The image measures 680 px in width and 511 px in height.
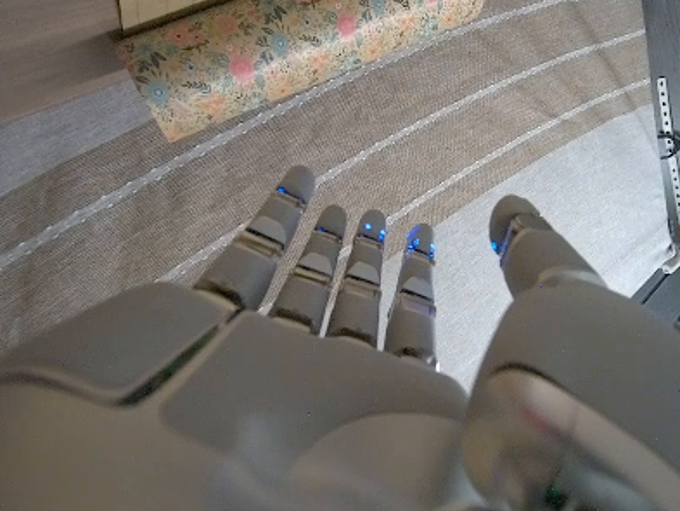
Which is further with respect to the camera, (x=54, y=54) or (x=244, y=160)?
(x=244, y=160)

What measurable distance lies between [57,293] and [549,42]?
92.1 centimetres

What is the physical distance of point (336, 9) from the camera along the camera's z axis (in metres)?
0.41

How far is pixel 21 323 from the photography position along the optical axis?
1.682ft

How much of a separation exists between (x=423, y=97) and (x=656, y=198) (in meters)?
0.76

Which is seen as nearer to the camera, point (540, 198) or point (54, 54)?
point (54, 54)

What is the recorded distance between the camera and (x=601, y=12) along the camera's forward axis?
2.579ft

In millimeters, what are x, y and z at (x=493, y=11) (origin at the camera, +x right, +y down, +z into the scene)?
(296, -431, 689)

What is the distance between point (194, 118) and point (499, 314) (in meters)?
0.63

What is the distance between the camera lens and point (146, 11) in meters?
0.36

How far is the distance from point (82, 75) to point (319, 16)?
9.90 inches

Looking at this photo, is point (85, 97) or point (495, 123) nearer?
point (85, 97)

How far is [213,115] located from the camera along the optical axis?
41.9 centimetres

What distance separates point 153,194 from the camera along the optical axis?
53.9 cm

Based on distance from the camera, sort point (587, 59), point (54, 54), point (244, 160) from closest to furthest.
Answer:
point (54, 54), point (244, 160), point (587, 59)

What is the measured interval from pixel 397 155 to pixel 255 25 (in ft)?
1.04

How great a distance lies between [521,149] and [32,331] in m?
0.81

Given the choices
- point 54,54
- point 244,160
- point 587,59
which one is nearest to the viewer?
point 54,54

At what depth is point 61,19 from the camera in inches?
12.99

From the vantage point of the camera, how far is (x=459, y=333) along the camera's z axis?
28.46 inches

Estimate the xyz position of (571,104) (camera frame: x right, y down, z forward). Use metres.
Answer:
(0.517, -0.310, 0.778)

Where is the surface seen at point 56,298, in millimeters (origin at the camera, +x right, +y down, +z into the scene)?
(-329, 47, 519)

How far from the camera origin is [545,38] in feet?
2.42
